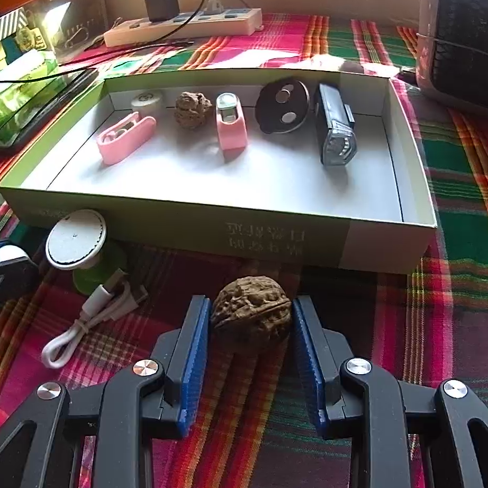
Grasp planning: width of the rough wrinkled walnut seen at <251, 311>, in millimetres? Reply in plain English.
It's about 28 millimetres across.
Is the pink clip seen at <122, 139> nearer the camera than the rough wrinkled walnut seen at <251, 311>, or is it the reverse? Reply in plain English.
The rough wrinkled walnut is nearer the lens.
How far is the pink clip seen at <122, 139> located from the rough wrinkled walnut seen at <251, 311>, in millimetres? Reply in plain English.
Approximately 164 millimetres.
